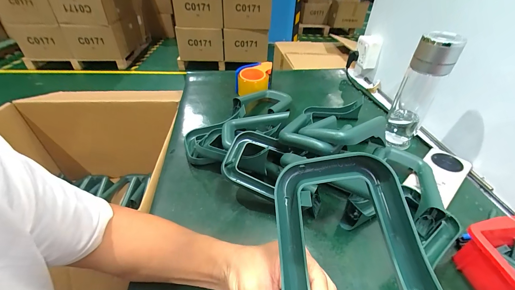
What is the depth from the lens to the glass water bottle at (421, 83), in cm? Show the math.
Edges: (448, 31), (387, 144)
Actual size parallel to the image plane ≈ 26.7 cm
Size in the image = sqrt((448 - 387)^2 + (144 - 31)^2) = 128 px
Focal length ≈ 230 px
Depth = focal length * actual size / size in the image = 230 * 26.7 / 128 = 48.0 cm
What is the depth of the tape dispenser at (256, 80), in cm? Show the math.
Edges: (235, 74), (271, 74)
Actual size parallel to the image plane ≈ 11.3 cm
Size in the image = 271 - 235 = 36 px
Depth = focal length * actual size / size in the image = 230 * 11.3 / 36 = 72.2 cm
